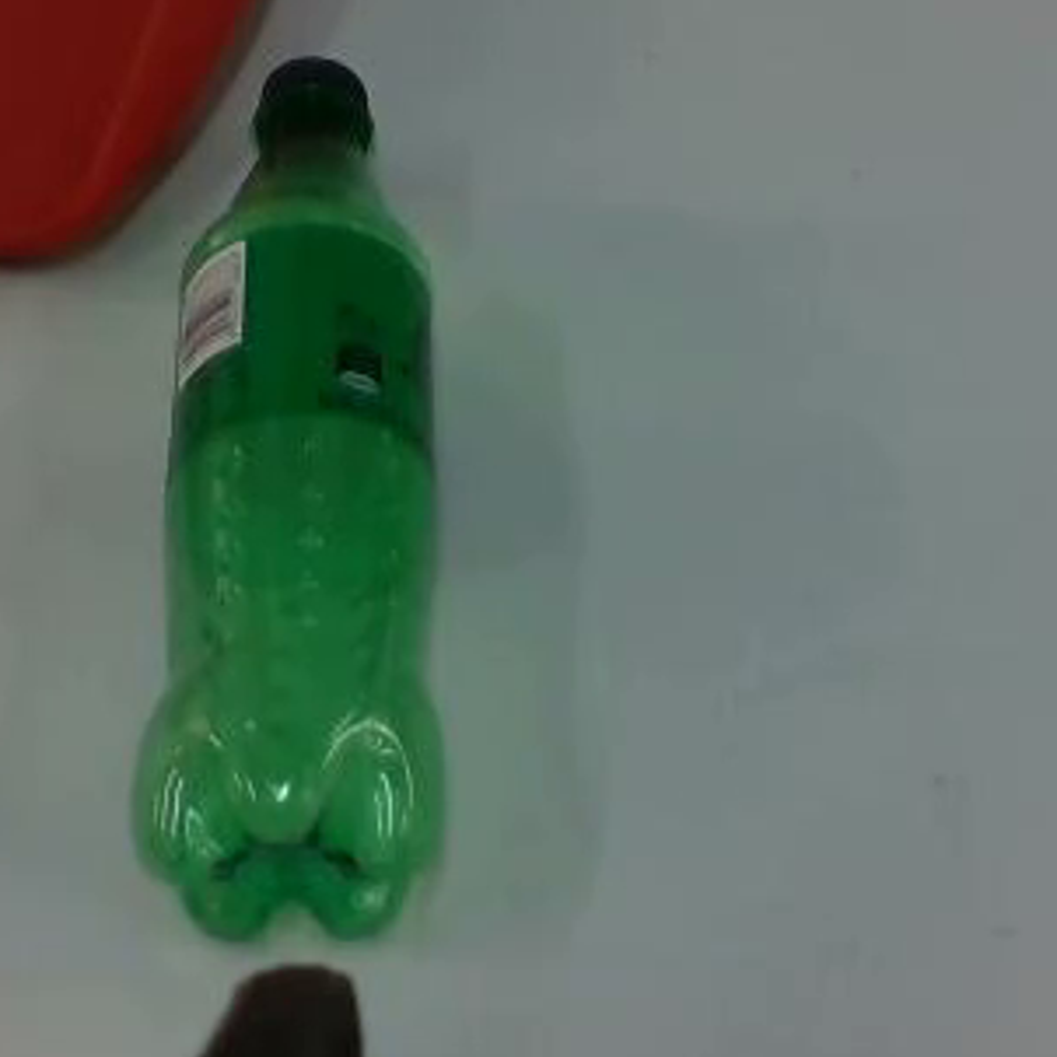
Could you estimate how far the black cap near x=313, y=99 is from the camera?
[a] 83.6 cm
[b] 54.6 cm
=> [b] 54.6 cm
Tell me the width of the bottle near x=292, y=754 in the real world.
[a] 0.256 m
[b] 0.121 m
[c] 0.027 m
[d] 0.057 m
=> [d] 0.057 m
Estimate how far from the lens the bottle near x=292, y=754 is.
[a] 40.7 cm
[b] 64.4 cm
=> [a] 40.7 cm
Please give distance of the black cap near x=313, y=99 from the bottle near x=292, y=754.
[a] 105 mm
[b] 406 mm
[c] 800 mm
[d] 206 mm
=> [d] 206 mm
